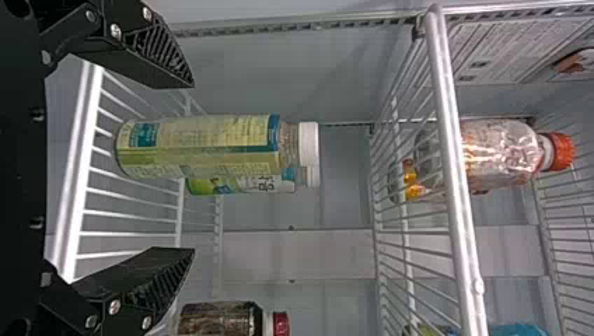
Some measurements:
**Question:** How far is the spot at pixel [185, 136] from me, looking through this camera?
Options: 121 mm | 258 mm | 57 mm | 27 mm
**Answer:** 258 mm

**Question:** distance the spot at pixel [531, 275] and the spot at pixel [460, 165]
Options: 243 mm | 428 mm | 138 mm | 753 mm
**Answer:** 428 mm

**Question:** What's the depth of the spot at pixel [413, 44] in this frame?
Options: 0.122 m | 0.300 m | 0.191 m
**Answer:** 0.300 m

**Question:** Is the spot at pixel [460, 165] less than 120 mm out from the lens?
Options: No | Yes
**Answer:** No

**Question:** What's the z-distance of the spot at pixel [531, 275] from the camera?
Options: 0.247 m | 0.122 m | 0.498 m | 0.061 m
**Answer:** 0.498 m

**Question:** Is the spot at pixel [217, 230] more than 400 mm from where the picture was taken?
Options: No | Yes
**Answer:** Yes

